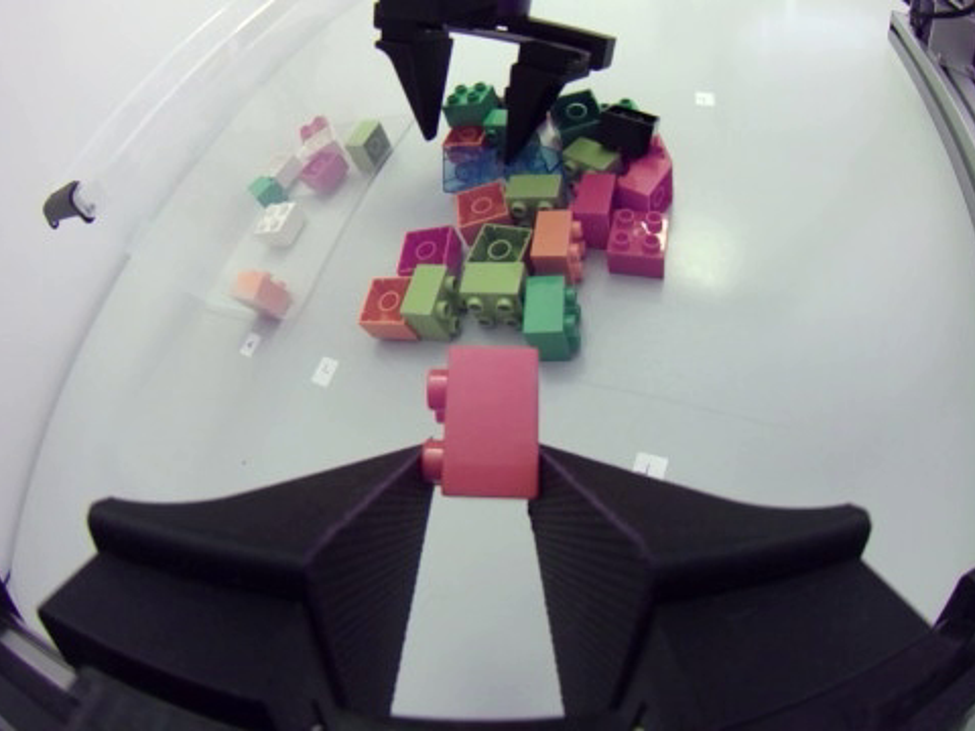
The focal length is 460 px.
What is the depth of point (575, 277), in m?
0.24
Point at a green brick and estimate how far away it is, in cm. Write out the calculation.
Location: (549, 327)
Edges: (551, 277), (551, 360)
Size in pixels = 360 - 277 = 83 px
Physical size ≈ 4.1 cm
Distance = focal length · physical size / size in pixels = 460 · 4.1 / 83 = 22.7 cm
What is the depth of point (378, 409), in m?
0.26
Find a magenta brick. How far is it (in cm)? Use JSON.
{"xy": [640, 230], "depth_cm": 23.3}
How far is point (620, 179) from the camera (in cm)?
24.3
